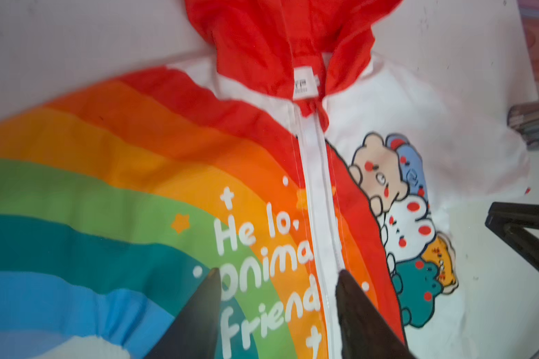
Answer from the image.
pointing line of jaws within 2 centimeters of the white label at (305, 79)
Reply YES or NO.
NO
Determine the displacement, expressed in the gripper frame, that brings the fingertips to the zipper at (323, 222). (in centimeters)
right 5.3; down 8.9; forward 12.8
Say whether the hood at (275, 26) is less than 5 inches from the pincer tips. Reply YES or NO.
NO
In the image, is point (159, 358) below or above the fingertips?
below
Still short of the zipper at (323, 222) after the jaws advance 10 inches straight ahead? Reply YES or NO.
NO
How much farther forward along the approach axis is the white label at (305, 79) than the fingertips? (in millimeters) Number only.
201
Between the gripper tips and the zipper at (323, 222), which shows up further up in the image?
the zipper at (323, 222)
